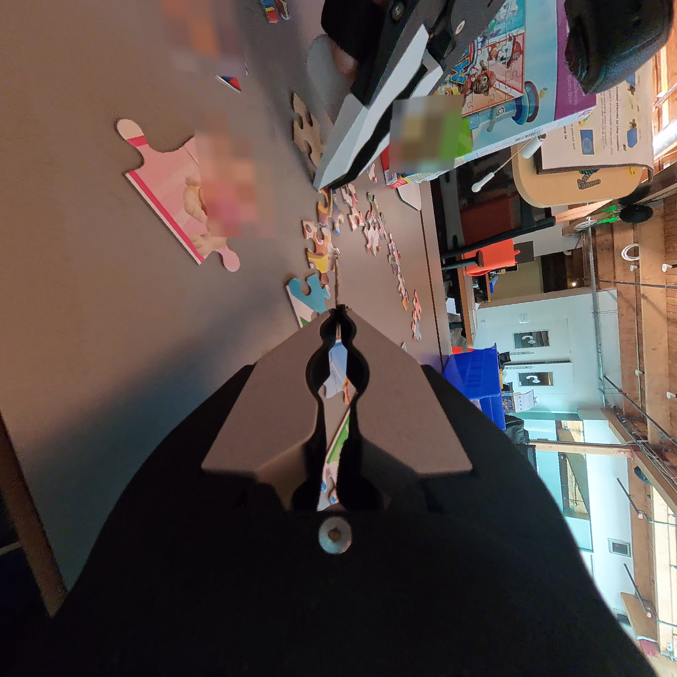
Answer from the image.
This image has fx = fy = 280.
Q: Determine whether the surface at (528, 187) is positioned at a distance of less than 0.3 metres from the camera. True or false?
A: false
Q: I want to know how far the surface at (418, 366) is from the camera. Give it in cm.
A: The surface at (418, 366) is at a depth of 9.5 centimetres.
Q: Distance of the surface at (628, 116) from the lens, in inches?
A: The distance from the camera to the surface at (628, 116) is 15.6 inches.
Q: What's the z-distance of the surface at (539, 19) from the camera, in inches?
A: The surface at (539, 19) is at a depth of 10.5 inches.
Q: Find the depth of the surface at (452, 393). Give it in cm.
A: From the lens, the surface at (452, 393) is about 8.4 centimetres away.
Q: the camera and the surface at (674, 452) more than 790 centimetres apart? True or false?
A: false
